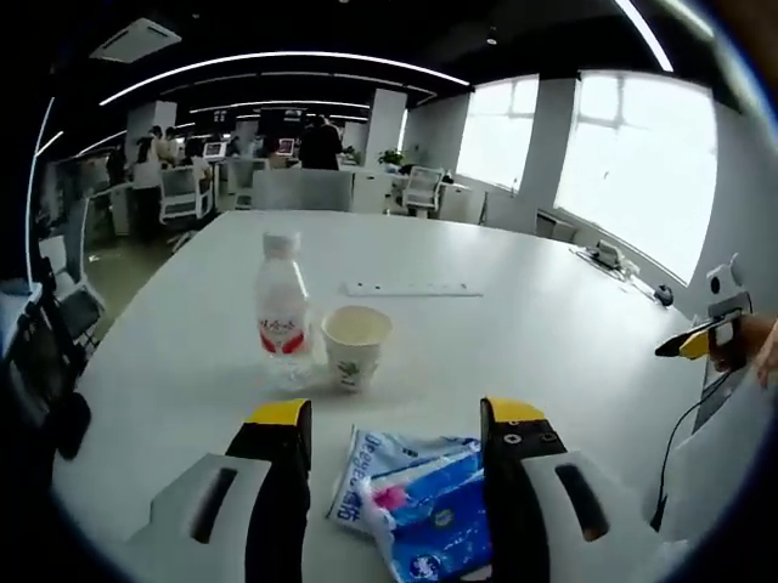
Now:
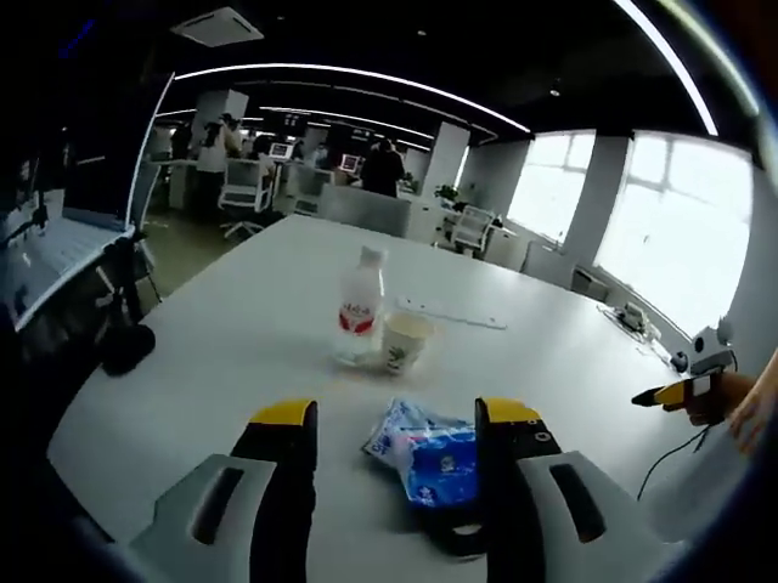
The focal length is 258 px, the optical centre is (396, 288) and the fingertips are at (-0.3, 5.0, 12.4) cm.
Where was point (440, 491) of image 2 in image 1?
[442, 557]
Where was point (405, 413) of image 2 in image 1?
[375, 451]
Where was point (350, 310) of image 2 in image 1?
[269, 327]
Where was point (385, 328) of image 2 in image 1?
[326, 338]
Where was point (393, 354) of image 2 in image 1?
[343, 369]
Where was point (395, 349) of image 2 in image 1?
[345, 364]
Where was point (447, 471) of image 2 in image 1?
[446, 527]
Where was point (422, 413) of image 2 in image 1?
[398, 443]
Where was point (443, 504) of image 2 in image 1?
[447, 574]
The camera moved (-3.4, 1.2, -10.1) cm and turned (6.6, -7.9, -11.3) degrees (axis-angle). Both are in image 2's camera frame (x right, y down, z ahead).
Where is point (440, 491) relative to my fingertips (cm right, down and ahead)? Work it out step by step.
Same point in image 1: (442, 557)
Lens distortion: too large to triangulate
Estimated depth ≈ 17.3 cm
Right of the camera ≈ 3.9 cm
Down from the camera ≈ 18.0 cm
Offset = (right, down, depth) - fingertips = (3.9, 18.0, 17.3) - (-0.3, 5.0, 12.4) = (4.2, 13.0, 4.9) cm
Between the fingers? no
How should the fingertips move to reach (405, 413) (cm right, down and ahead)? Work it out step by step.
Same point in image 1: (375, 451)
Lens distortion: too large to triangulate
Estimated depth ≈ 28.0 cm
Right of the camera ≈ 1.1 cm
Down from the camera ≈ 14.8 cm
Offset = (right, down, depth) - fingertips = (1.1, 14.8, 28.0) - (-0.3, 5.0, 12.4) = (1.4, 9.8, 15.6) cm
Between the fingers? no
